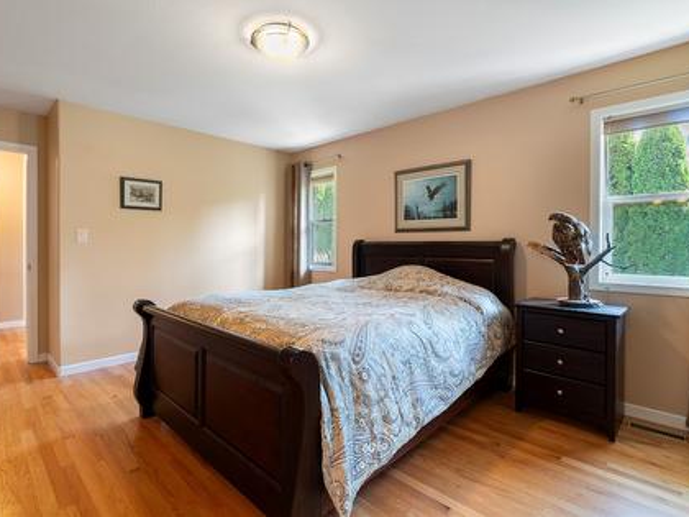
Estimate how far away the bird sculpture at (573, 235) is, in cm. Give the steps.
Endpoints: (570, 214), (570, 263)
True span ≈ 32.8 cm
Span in pixels = 263 − 214 = 49 px
Focal length ≈ 380 px
Distance from the camera = focal length × true span / span in pixels = 380 × 32.8 / 49 = 254.4 cm
